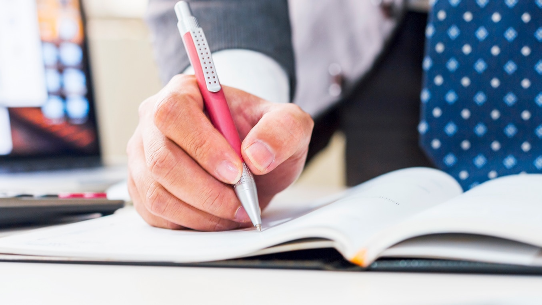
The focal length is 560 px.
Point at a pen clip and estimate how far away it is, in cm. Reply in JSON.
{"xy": [199, 45], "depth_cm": 30.0}
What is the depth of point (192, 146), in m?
0.275
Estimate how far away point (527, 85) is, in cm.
43.3
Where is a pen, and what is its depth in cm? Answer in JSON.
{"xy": [217, 103], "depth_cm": 29.1}
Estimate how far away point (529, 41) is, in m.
0.428
